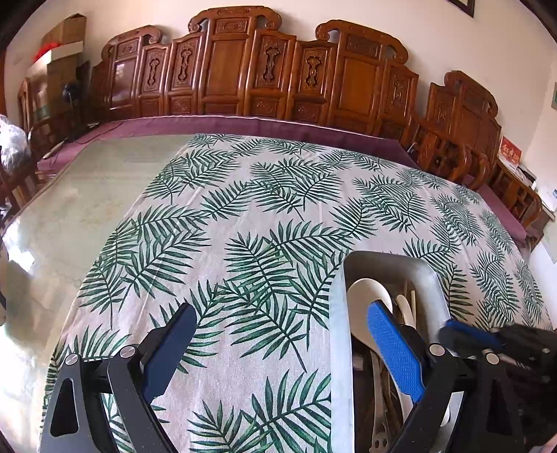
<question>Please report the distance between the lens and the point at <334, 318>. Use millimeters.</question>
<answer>~197 mm</answer>
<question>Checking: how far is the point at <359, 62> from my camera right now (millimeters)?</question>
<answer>~908 mm</answer>
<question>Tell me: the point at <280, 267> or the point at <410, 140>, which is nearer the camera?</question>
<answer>The point at <280, 267></answer>
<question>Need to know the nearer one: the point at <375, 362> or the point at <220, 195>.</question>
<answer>The point at <375, 362></answer>
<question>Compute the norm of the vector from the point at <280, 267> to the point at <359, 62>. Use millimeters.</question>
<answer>~1199 mm</answer>
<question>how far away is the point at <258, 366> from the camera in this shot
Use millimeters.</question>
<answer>~175 mm</answer>
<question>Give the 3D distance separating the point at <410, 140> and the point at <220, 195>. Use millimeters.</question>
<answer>~1109 mm</answer>
